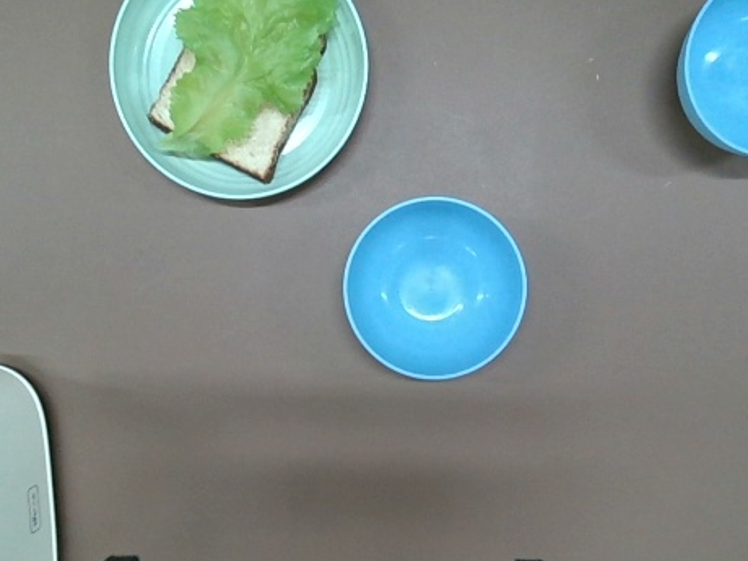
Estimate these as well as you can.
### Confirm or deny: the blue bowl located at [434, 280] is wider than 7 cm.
yes

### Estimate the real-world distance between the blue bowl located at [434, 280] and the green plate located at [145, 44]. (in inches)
Around 11.6 in.

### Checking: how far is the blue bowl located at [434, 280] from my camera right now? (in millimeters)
Maybe 508 mm.

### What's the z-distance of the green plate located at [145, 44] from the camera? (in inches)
Maybe 19.4 in.

